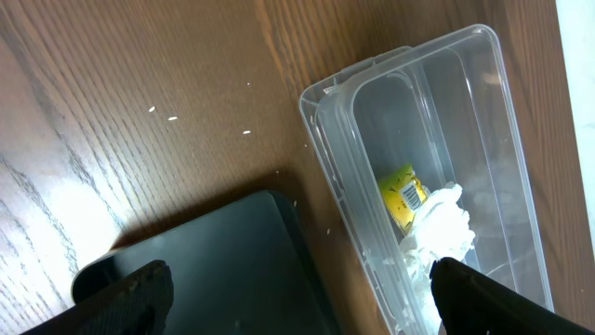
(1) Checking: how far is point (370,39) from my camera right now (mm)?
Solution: 310
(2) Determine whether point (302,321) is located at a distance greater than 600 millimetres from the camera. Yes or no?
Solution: No
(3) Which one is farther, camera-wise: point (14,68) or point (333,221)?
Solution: point (333,221)
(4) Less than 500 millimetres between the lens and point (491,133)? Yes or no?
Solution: Yes
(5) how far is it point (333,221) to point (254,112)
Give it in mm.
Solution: 142
